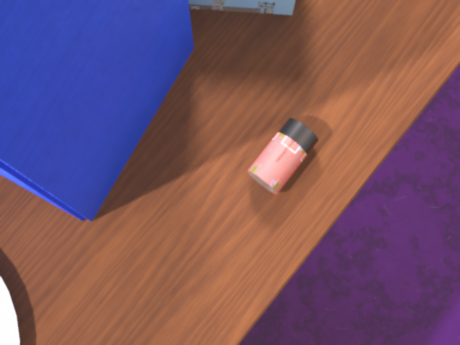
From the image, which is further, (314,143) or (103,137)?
(314,143)

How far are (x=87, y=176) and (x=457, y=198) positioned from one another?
1.203 meters

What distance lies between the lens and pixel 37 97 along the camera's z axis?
0.471 m

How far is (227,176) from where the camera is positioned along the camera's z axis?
0.792 metres

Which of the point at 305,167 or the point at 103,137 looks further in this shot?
the point at 305,167

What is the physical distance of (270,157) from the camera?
76.3 centimetres

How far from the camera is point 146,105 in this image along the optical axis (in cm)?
74.5

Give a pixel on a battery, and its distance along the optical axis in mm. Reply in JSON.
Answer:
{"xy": [283, 155], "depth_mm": 762}

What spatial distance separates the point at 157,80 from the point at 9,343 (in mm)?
257

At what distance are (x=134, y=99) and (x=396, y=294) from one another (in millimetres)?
1132

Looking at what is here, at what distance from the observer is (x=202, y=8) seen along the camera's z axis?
32.00 inches

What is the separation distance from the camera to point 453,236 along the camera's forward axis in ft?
5.672

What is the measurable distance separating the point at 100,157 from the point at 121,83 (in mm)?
82

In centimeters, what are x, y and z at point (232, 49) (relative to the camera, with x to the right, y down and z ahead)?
(0.2, -11.4, 81.1)

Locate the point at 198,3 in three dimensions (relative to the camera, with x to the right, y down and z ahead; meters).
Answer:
(-0.029, -0.154, 0.802)

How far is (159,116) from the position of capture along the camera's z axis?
0.801 metres

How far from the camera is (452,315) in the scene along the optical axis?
1705 mm
